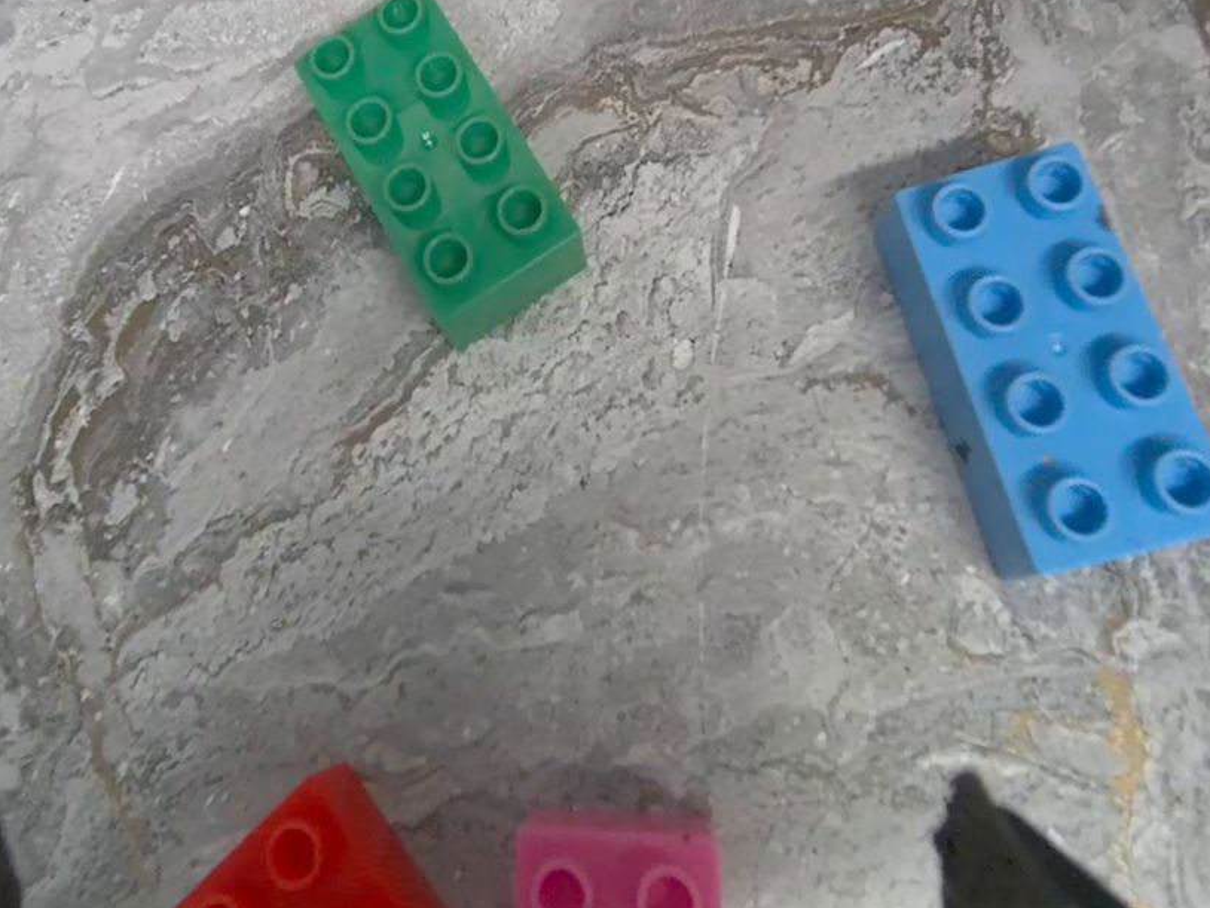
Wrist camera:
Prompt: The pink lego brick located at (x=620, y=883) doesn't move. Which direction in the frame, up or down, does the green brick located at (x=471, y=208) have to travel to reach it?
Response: Down

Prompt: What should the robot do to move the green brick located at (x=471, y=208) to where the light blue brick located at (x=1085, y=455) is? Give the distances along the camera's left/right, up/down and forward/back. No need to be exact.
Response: Right by 10 centimeters, then down by 4 centimeters, then back by 3 centimeters

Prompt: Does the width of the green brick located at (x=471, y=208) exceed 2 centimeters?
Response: Yep

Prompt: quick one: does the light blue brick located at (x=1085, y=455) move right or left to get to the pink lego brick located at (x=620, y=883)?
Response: Left

